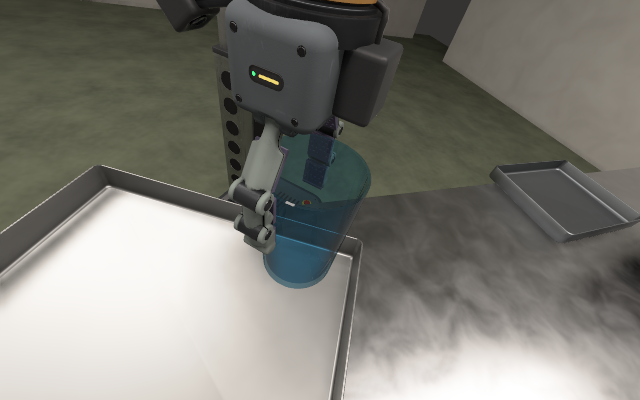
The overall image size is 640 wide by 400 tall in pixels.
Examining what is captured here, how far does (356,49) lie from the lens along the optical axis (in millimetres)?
116

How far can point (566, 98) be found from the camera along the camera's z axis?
291.0 cm

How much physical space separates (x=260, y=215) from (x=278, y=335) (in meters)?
0.249

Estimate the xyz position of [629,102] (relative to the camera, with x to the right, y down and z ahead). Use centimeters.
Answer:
(294.0, -92.6, 246.3)

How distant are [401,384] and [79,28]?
4358mm

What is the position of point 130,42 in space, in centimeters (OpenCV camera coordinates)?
(-210.1, -174.6, 287.5)

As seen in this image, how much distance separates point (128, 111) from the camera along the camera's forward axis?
2028 millimetres

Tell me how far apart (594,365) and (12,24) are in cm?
474.4

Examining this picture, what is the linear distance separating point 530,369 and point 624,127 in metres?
3.538

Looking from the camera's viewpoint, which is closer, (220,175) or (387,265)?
(387,265)

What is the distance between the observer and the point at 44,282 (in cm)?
33.3

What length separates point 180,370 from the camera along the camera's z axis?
0.971ft

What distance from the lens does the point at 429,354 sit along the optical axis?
356 millimetres

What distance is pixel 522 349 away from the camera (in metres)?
0.383

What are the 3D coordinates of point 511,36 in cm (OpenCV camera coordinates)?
(250.0, -213.4, 338.5)

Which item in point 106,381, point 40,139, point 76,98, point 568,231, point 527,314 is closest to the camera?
point 106,381

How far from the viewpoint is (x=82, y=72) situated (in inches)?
90.37

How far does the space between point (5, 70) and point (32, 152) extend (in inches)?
48.59

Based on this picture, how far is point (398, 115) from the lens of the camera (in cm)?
277.6

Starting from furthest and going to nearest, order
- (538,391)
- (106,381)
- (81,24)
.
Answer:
(81,24), (538,391), (106,381)

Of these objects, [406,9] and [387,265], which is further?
[406,9]

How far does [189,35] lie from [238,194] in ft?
13.510
